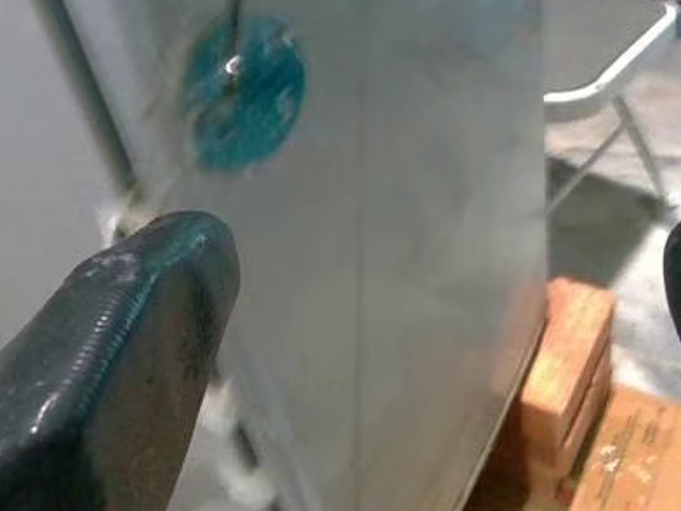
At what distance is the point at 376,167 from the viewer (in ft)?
1.31

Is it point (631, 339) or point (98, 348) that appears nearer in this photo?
point (98, 348)

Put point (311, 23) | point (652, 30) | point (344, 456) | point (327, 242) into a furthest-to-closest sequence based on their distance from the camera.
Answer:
point (652, 30), point (344, 456), point (327, 242), point (311, 23)

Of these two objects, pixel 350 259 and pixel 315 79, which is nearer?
pixel 315 79

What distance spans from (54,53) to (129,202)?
2.46 inches

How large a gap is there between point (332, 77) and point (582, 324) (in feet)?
1.95

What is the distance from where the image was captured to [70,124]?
27.7cm

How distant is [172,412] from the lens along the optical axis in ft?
0.27

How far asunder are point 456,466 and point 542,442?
19.3cm

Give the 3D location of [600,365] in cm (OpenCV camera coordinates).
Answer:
(32.3, 13.8, 86.5)

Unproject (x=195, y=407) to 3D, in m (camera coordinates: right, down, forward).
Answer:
(-0.018, 0.019, 0.091)

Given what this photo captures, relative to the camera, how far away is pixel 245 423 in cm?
38.3

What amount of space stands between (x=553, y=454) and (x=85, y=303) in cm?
80.0

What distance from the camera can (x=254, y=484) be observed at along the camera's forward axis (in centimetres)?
43.1

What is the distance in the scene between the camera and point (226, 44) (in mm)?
279

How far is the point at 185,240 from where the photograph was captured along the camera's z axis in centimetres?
8.7

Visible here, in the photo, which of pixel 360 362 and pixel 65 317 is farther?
pixel 360 362

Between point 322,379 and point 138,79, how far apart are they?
0.21 m

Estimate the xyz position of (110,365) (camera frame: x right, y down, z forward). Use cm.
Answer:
(-2.0, 1.0, 6.6)

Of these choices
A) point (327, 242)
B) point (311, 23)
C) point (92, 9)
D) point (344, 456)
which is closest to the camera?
point (92, 9)

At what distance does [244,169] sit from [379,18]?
12.4 cm

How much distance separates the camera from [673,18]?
0.98 m

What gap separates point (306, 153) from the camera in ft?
1.11
